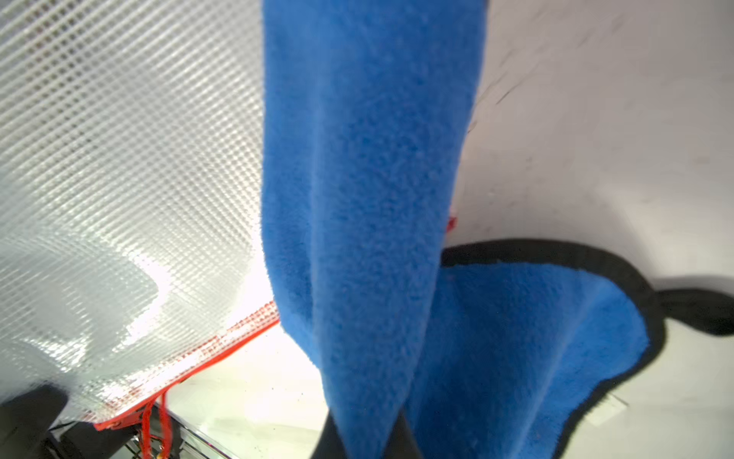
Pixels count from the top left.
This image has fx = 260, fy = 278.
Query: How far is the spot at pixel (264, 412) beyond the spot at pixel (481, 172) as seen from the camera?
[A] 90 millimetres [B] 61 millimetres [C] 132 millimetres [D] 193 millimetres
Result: [C]
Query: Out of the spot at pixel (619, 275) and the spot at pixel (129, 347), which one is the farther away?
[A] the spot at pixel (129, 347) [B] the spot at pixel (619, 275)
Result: [A]
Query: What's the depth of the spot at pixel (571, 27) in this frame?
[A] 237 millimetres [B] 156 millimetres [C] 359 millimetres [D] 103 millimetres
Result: [D]
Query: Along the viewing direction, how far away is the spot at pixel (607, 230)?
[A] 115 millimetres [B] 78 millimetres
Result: [A]
